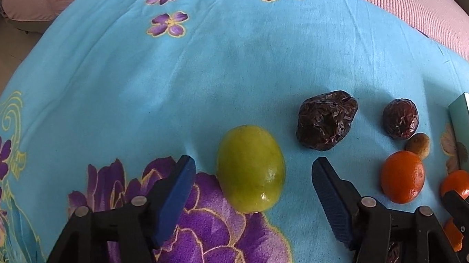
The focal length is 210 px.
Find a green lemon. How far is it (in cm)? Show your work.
Position in the image: (251, 160)
Endpoints: (216, 172), (284, 165)
Size in pixels = √((284 − 216)² + (172 − 165)²) = 68 px
Real size ≈ 3.6 cm
Distance = focal length × real size / size in pixels = 210 × 3.6 / 68 = 11.1 cm
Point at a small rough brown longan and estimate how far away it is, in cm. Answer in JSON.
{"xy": [419, 143], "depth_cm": 13.2}
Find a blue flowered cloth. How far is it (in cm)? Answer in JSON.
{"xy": [170, 55], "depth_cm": 16.5}
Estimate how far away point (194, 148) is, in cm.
12.9
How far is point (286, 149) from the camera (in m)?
0.137
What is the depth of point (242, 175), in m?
0.099
